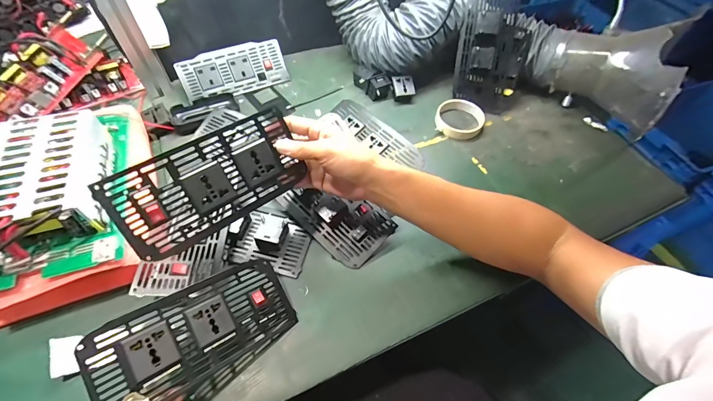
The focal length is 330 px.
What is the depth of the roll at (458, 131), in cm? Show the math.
Edge pixels: (434, 119), (485, 119)
Physical size ~ 9.2 cm
Apparent size = 485 - 434 = 51 px
Distance from the camera = focal length * physical size / apparent size = 330 * 9.2 / 51 = 59.5 cm
